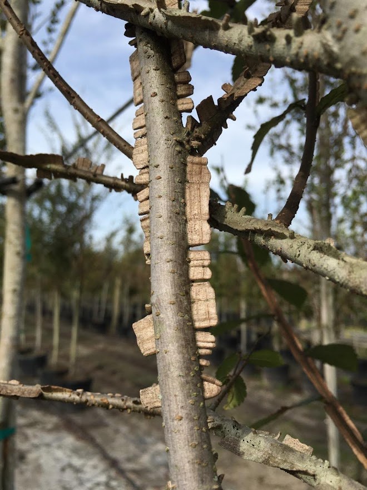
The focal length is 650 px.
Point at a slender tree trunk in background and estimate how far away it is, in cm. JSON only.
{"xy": [330, 369], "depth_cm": 256.6}
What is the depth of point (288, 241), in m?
0.648
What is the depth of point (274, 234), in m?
0.658
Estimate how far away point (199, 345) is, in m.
0.678
